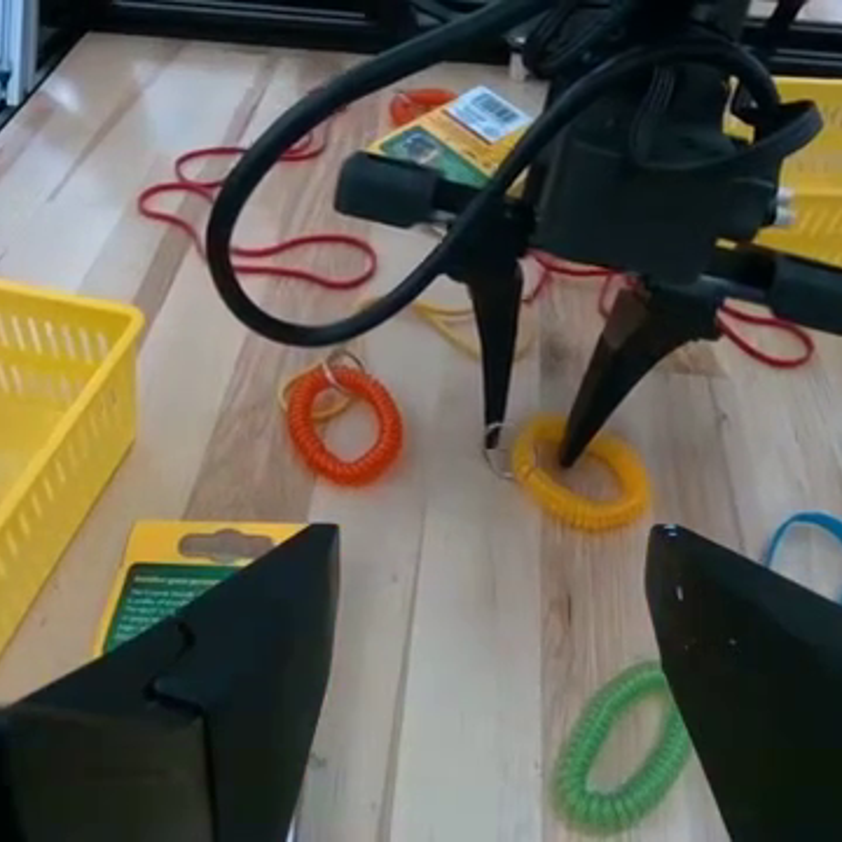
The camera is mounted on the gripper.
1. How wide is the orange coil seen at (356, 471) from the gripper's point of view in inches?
1.8 inches
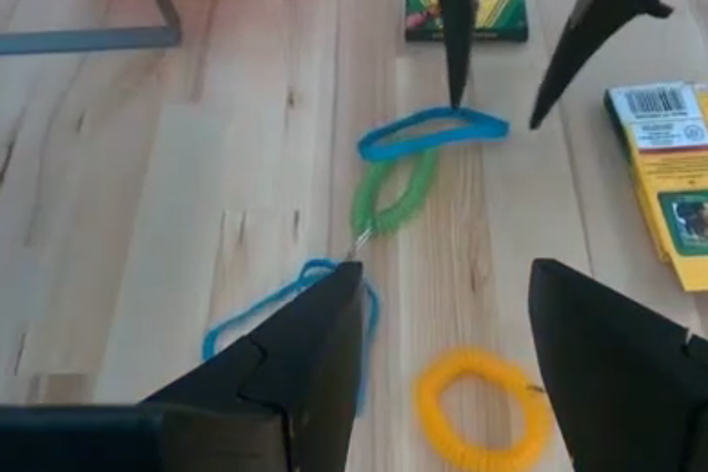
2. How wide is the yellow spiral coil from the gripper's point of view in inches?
2.1 inches
